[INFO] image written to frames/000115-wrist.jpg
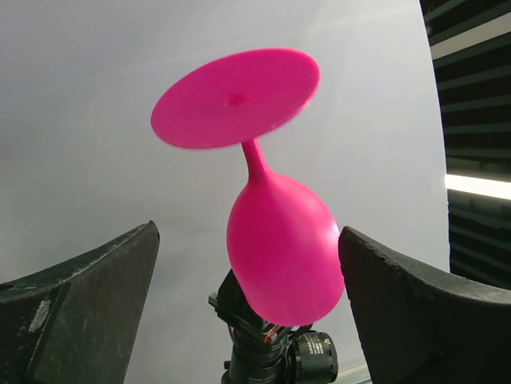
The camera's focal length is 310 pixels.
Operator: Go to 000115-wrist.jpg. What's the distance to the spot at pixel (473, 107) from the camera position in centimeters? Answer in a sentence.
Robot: Seen from the camera, the spot at pixel (473, 107) lies at a depth of 218.4cm.
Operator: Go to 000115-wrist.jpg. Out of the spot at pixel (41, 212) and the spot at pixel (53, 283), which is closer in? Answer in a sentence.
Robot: Depth-wise, of the spot at pixel (41, 212) and the spot at pixel (53, 283), the nearer is the spot at pixel (53, 283).
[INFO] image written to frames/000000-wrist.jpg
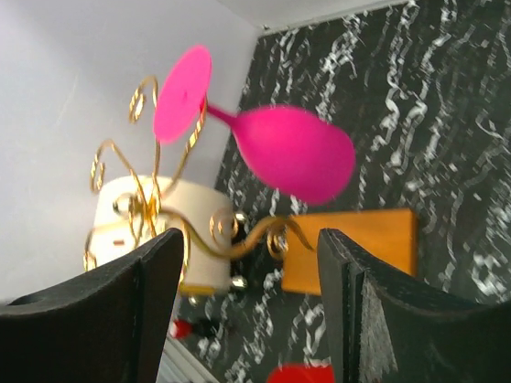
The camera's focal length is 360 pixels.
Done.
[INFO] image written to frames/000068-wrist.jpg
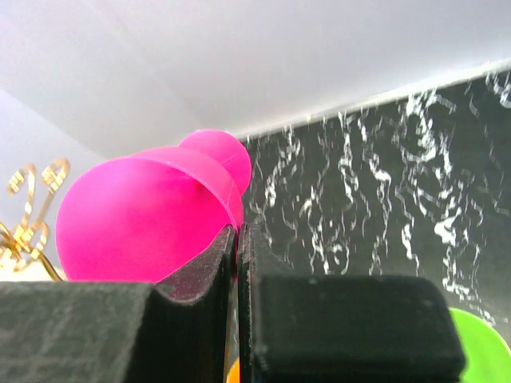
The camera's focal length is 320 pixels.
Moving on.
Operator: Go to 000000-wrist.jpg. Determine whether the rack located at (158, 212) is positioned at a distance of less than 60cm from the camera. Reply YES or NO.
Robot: YES.
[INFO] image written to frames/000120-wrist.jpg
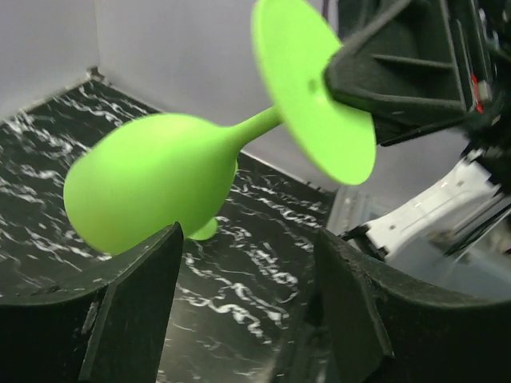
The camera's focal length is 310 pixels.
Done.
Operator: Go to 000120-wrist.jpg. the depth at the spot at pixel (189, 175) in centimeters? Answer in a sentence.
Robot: The spot at pixel (189, 175) has a depth from the camera of 15.9cm.
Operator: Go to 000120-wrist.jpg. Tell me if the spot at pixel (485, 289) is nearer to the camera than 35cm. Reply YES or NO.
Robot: NO.
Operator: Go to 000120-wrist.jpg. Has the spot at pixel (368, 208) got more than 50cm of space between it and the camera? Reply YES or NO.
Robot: YES.
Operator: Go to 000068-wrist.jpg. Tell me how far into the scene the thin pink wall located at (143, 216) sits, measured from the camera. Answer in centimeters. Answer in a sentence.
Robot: Judging by eye, the thin pink wall located at (143, 216) is 17.6cm from the camera.
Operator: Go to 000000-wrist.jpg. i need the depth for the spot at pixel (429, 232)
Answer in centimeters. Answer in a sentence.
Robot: The spot at pixel (429, 232) lies at roughly 44.4cm from the camera.
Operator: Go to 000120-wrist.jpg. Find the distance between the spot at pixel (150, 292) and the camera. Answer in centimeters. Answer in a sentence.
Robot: Looking through the camera, the spot at pixel (150, 292) is about 10.2cm away.
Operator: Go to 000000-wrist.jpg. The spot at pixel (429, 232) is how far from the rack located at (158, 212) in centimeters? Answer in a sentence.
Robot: The real-world distance between the rack located at (158, 212) and the spot at pixel (429, 232) is approximately 33.0cm.
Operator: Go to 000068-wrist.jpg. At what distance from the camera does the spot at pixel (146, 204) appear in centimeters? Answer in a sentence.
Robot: The camera sees the spot at pixel (146, 204) at a depth of 17.7cm.
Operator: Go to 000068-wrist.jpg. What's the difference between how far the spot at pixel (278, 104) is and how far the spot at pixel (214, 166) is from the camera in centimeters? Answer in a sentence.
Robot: Depth-wise, the spot at pixel (278, 104) exceeds the spot at pixel (214, 166) by 56.2cm.
